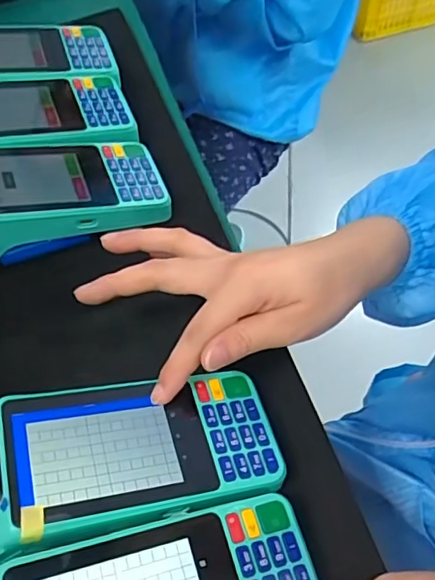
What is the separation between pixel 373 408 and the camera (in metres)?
0.509

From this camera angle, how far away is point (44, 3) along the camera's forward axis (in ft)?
2.085

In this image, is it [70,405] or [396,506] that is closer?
[70,405]

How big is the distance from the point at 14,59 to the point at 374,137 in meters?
1.897

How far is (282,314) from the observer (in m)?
0.298

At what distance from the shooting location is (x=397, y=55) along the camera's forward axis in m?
1.989

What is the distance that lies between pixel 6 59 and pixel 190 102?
40.7 cm

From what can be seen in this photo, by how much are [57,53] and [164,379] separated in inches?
13.02

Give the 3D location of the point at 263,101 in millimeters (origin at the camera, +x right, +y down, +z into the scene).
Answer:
(64, -257, 819)

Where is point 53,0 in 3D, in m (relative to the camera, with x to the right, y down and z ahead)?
(-0.179, -0.307, 0.637)

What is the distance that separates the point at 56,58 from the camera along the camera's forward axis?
1.594 feet

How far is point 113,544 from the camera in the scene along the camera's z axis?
0.781ft

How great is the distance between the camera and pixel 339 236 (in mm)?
332

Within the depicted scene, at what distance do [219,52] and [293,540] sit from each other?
0.701 meters

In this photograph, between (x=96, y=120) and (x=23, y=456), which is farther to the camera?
(x=96, y=120)

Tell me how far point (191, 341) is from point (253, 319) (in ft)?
0.117

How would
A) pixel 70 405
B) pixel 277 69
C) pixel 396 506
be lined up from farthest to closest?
1. pixel 277 69
2. pixel 396 506
3. pixel 70 405

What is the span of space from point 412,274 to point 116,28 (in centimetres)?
37.5

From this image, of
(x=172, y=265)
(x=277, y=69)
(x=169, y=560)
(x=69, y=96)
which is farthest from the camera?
(x=277, y=69)

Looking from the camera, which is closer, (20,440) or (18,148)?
(20,440)

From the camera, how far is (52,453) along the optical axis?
26.4 cm

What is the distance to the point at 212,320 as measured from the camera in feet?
0.958

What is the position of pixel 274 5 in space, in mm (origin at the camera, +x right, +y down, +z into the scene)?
(61, -306, 653)
